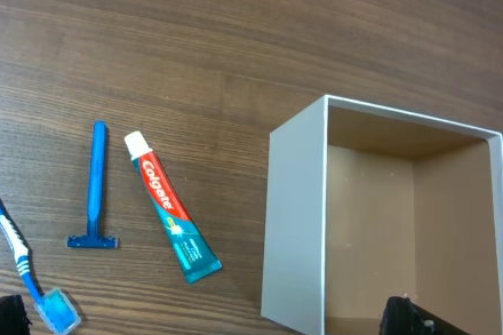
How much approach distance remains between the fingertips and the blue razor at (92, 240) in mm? approximately 191 millimetres
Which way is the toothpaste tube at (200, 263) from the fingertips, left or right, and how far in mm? 3 millimetres to the left
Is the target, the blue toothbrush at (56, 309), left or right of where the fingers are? left
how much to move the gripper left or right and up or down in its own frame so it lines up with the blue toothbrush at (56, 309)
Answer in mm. 119 millimetres to the left, then 150 millimetres down
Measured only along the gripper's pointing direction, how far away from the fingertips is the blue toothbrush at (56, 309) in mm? approximately 152 millimetres
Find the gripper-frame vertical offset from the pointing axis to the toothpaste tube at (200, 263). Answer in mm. 139 millimetres down
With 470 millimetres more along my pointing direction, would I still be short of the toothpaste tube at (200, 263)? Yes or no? no
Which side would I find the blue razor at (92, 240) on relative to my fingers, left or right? left
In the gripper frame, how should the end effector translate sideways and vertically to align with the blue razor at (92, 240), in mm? 96 millimetres to the left, then 110 millimetres down
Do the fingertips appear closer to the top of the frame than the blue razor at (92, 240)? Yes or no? no
